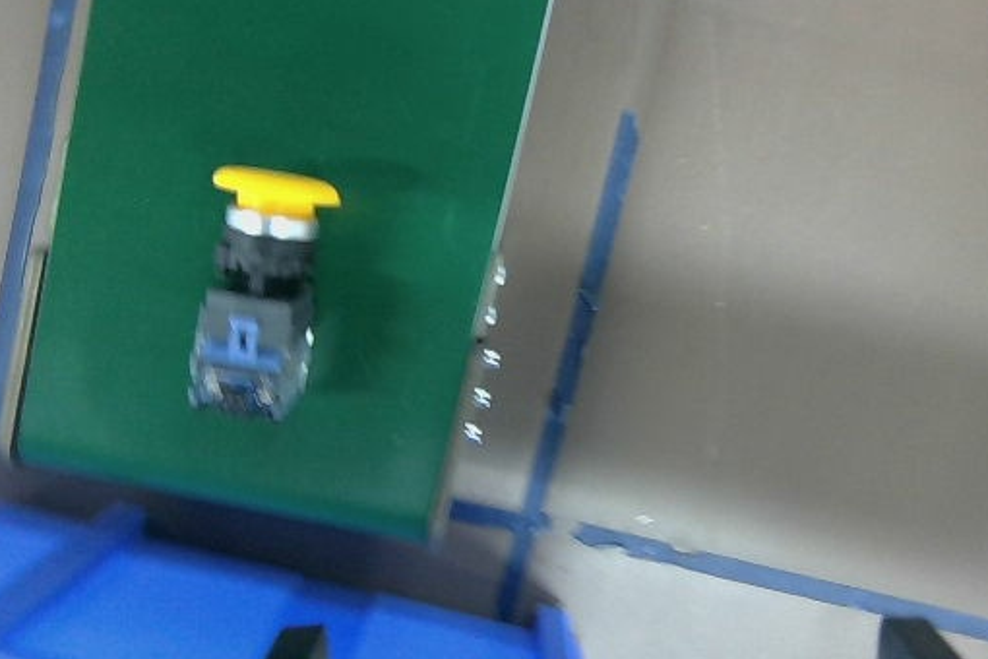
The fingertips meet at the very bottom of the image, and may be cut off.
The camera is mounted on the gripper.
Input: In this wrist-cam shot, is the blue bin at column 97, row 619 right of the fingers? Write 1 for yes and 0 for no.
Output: 0
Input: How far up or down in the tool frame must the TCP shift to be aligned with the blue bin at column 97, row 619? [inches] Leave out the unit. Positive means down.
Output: 2.6
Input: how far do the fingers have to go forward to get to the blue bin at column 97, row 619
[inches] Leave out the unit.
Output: 6.2
